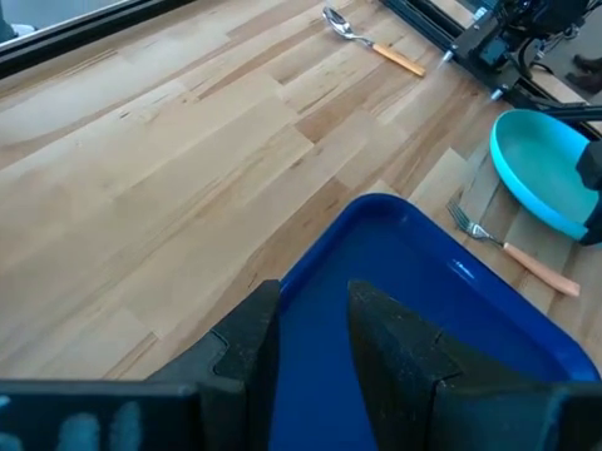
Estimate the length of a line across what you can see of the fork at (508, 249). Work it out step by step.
Real size ≈ 20.3 cm
Opposite edges: (447, 208), (578, 296)
Size in pixels = √((578 − 447)² + (296 − 208)²) = 158 px
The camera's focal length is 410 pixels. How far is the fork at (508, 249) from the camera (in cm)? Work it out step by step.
Depth = focal length × real size / size in pixels = 410 × 20.3 / 158 = 52.7 cm
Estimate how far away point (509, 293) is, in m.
0.47
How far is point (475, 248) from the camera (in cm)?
52.0
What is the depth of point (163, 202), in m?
0.42
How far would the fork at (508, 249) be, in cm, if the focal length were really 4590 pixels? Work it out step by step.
Depth = focal length × real size / size in pixels = 4590 × 20.3 / 158 = 589.7 cm
